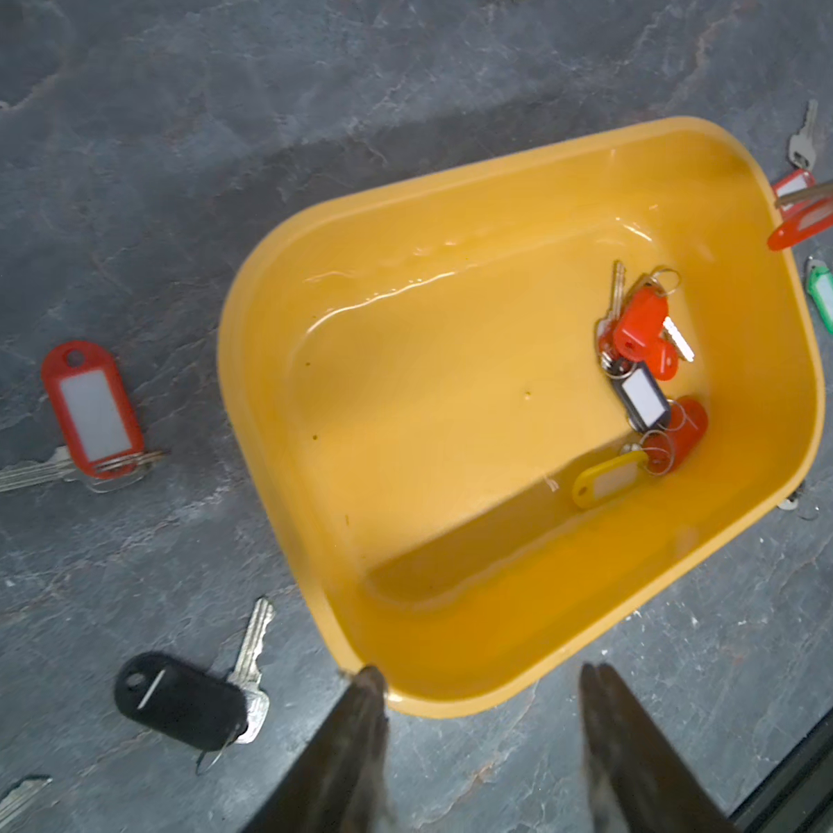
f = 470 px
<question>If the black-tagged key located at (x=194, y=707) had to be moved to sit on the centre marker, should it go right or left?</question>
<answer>right</answer>
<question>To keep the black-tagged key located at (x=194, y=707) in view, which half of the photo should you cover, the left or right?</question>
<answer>right</answer>
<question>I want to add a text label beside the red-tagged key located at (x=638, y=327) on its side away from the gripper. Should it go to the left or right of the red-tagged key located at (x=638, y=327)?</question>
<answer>right</answer>
